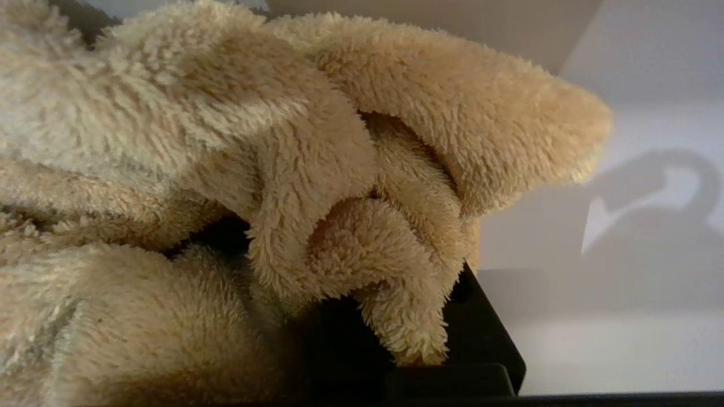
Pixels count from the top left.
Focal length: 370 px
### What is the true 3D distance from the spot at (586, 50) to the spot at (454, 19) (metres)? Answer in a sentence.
I get 0.040 m.

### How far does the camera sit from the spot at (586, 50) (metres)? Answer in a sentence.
Its depth is about 0.103 m.

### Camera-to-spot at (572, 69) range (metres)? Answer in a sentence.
That's 0.106 m.

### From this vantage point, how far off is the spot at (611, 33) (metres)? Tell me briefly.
Maybe 0.102 m.

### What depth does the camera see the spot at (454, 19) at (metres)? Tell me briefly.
Estimated at 0.099 m.

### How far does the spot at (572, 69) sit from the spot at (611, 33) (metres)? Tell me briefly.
Just about 0.013 m.

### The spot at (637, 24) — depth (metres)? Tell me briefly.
Depth: 0.101 m.

